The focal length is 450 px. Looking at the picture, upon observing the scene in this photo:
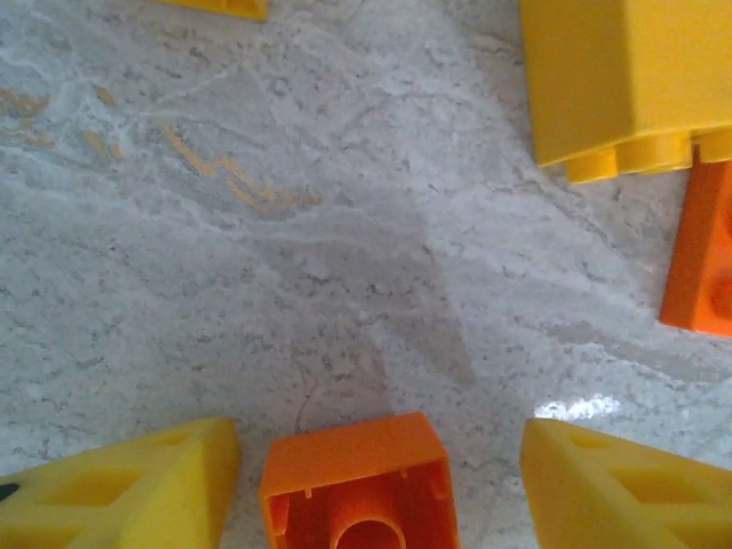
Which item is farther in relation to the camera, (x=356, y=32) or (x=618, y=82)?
(x=356, y=32)

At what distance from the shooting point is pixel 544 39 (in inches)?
3.35

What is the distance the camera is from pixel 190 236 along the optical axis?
0.09 meters

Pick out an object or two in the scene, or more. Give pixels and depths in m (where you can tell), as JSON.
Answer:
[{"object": "table", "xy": [287, 229], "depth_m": 0.091}, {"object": "orange brick", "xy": [361, 485]}]

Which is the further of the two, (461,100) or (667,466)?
(461,100)

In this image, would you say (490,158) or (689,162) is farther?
(490,158)

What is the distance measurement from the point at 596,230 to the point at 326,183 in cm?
6.0

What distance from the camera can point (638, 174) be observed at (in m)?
0.10

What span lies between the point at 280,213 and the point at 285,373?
3.3cm

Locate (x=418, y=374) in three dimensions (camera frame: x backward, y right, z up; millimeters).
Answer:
(-97, 10, -21)

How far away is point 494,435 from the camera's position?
100 mm

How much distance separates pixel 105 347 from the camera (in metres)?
0.09

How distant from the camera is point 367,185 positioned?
0.303ft

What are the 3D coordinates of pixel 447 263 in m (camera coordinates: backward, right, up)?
(-0.096, 0.016, 0.002)

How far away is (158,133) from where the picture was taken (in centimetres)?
8.7

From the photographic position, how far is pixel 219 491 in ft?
0.28

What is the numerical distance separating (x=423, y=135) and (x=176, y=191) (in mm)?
51

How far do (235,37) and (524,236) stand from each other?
0.235ft
